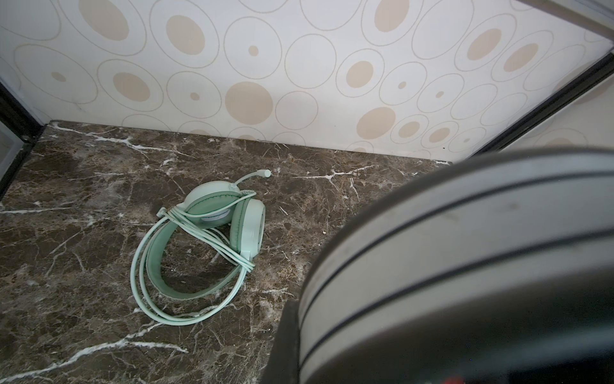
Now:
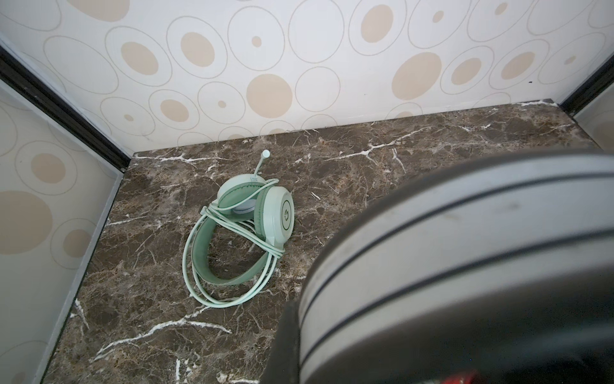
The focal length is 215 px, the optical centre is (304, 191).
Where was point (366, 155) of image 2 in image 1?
[329, 179]
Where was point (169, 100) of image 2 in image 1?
[129, 75]
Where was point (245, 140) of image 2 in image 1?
[211, 139]
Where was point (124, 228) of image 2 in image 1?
[30, 220]
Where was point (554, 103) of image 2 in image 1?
[453, 165]
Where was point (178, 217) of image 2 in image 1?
[121, 215]
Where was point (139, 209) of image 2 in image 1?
[58, 197]
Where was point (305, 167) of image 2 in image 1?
[275, 181]
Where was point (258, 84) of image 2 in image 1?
[242, 89]
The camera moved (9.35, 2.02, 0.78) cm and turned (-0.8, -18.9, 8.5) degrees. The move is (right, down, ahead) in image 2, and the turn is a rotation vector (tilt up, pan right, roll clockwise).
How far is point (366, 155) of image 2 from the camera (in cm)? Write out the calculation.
Same point in image 1: (329, 179)
Lens distortion: small
Without the rotation = (329, 179) rotated by (0.8, 18.9, -8.5) degrees = (404, 165)
Shift in x = 404 - 366 = 38 px
Pixels from centre = 404 - 304 = 100 px
Depth = (focal length * move right - pixels from centre * move ahead) / shift = (215 * 9.35 - 100 * 0.78) / 38 = (2010.25 - 78) / 38 = 1932.25 / 38 = 50.8 cm
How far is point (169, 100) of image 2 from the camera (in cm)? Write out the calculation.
Same point in image 1: (129, 75)
Lens distortion: small, but non-square pixels can throw off triangulation
Estimated depth ~ 47.9 cm
